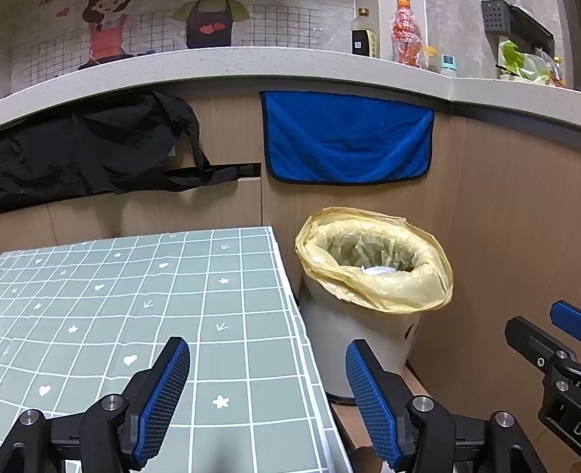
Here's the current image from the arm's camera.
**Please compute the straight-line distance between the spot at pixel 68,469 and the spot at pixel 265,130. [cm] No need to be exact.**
roughly 53 cm

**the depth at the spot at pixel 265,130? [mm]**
About 499 mm from the camera.

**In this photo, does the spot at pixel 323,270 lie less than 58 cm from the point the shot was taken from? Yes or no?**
Yes.

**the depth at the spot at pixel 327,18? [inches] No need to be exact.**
Roughly 36 in from the viewpoint.

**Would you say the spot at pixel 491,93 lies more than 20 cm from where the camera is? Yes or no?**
Yes.

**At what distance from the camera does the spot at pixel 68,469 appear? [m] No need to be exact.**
0.13 m from the camera.

